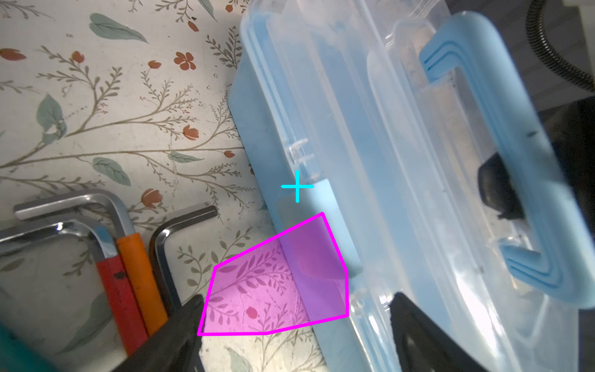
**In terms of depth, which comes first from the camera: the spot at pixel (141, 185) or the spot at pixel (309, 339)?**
the spot at pixel (141, 185)

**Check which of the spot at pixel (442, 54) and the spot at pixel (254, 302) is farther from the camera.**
the spot at pixel (254, 302)

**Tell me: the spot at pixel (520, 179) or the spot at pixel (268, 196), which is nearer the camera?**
the spot at pixel (520, 179)

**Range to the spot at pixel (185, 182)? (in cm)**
15.2 centimetres

